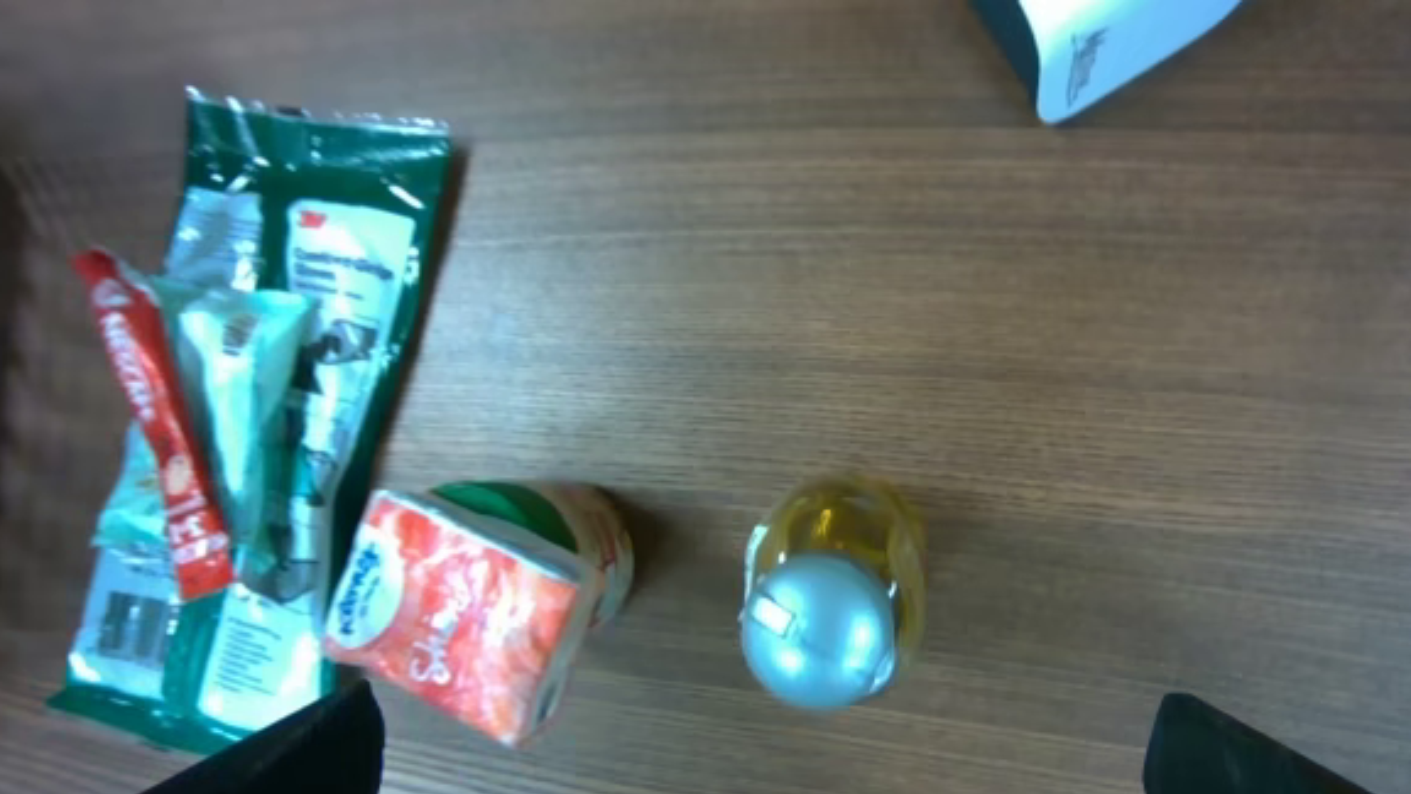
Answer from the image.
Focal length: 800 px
Query: Tell me how wide the orange pack near x=464, y=599 is. Report lengths in centimeters. No need to be exact.
Result: 7 cm
Query: Of the bottle near x=834, y=555 and the orange pack near x=464, y=599, which sits deeper in the scene?
Result: the orange pack
